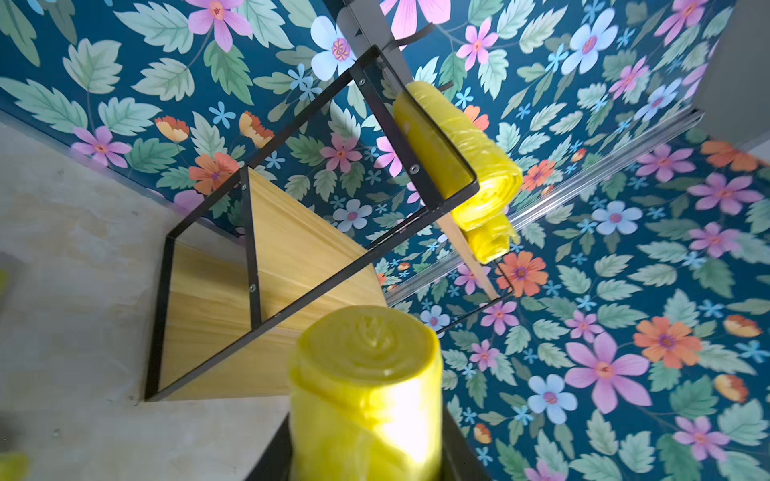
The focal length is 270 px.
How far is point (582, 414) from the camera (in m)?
0.564
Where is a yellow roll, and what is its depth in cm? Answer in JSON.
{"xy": [365, 373], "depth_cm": 6.0}
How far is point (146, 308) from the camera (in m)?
0.322
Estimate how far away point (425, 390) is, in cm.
6.2
